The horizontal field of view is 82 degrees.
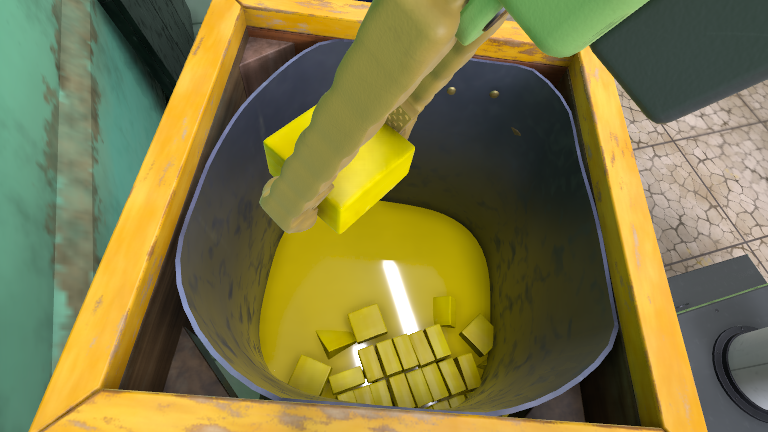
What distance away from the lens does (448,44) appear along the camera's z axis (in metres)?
0.082

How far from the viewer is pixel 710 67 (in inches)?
2.63

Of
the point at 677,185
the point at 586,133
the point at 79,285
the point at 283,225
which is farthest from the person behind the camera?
the point at 677,185

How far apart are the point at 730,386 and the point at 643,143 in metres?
0.880

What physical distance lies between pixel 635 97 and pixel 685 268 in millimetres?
1509

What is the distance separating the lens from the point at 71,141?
676mm

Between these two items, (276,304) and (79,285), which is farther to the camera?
(276,304)

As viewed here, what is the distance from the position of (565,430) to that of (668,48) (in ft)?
1.050

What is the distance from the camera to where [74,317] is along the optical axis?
22.12 inches

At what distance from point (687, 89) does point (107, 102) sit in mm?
955

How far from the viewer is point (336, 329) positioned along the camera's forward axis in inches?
26.99

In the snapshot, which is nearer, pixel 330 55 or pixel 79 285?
pixel 330 55

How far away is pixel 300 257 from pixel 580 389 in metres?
0.456

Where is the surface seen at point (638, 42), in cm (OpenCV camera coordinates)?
(4.1, -2.8, 7.1)

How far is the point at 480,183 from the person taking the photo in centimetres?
68.4

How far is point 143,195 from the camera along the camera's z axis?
373mm

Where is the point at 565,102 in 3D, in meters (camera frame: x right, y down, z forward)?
(0.212, -0.133, 0.518)

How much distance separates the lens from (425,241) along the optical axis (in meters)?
0.771

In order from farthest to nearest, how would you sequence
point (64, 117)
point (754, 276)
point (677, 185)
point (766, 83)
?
point (766, 83)
point (677, 185)
point (754, 276)
point (64, 117)

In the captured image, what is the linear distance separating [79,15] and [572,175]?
0.889 m

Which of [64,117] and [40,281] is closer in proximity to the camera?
[40,281]

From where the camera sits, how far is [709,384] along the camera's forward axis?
0.916m

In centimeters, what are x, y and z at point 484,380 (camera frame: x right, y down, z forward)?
(14.5, 23.7, 63.8)
